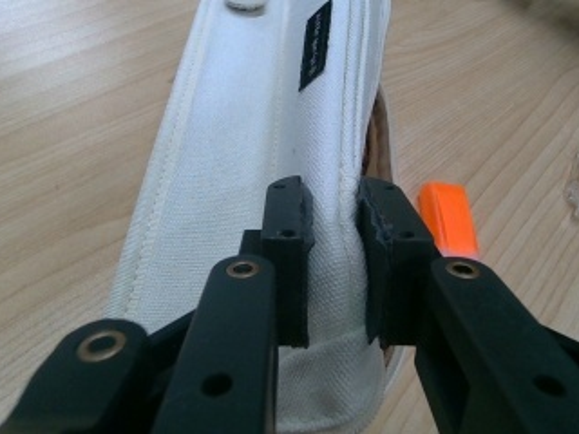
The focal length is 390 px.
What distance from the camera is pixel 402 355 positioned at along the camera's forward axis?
16.6 cm

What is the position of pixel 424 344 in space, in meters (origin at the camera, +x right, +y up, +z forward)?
(0.027, -0.026, 0.078)

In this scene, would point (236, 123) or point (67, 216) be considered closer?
point (67, 216)

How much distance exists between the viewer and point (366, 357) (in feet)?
0.32

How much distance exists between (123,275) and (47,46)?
0.15m

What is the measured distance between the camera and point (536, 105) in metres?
0.27

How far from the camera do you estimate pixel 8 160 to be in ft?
0.61

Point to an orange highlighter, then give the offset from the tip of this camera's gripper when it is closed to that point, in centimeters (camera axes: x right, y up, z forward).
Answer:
(449,217), offset (6.4, 0.2, 7.9)

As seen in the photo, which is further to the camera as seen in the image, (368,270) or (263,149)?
(263,149)

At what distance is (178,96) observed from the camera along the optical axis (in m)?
0.21

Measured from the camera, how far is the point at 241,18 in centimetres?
24.1

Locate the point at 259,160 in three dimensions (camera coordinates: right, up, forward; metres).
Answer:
(-0.014, 0.027, 0.189)

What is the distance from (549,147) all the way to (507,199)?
65 mm

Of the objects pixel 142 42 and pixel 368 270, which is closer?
pixel 368 270

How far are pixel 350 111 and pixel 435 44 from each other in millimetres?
205

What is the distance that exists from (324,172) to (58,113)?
0.16m

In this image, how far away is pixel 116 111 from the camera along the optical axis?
20.9cm

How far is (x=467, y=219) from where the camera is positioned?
191 millimetres
